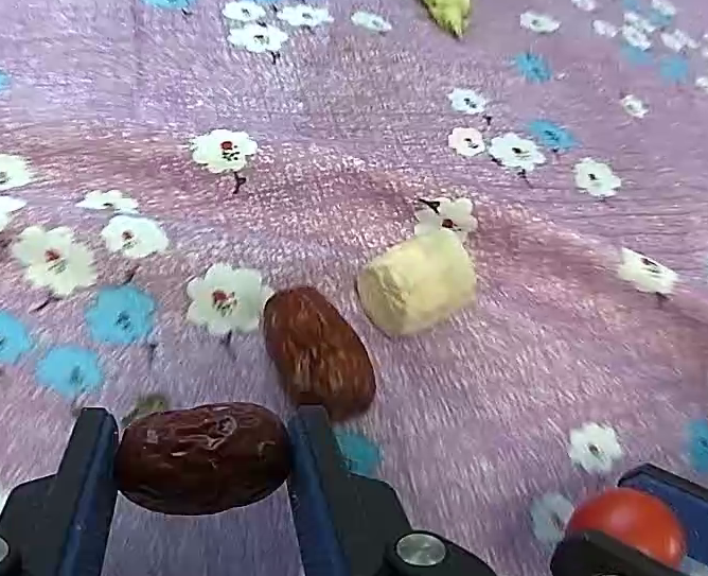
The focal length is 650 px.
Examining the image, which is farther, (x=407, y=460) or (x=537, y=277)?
(x=537, y=277)

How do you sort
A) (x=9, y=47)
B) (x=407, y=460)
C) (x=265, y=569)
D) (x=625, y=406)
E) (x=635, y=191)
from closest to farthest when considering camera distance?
1. (x=265, y=569)
2. (x=407, y=460)
3. (x=625, y=406)
4. (x=9, y=47)
5. (x=635, y=191)

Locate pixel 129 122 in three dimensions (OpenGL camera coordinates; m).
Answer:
(-0.080, 0.061, -0.223)

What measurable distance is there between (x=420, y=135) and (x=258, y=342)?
0.410 feet

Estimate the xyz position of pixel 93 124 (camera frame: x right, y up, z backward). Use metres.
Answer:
(-0.093, 0.060, -0.220)

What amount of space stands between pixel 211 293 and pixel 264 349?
0.96 inches

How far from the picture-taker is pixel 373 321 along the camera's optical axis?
21.5 cm

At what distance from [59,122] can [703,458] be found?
275 millimetres

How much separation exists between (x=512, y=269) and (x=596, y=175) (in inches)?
3.51

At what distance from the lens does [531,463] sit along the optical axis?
0.669ft

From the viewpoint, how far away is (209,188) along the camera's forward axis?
221 mm

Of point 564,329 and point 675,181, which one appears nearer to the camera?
point 564,329

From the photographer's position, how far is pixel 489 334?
0.226 meters

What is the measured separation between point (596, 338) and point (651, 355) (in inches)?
1.11

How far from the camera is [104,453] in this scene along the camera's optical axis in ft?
0.332

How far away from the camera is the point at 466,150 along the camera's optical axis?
279 millimetres

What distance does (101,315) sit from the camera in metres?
0.194

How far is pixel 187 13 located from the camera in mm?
288

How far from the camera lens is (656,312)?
0.791 ft

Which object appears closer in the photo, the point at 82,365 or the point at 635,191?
the point at 82,365

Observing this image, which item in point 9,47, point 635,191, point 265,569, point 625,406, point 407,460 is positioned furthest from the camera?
point 635,191

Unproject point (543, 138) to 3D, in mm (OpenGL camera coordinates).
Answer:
(92, 68, -298)

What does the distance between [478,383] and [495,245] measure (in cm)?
5.3
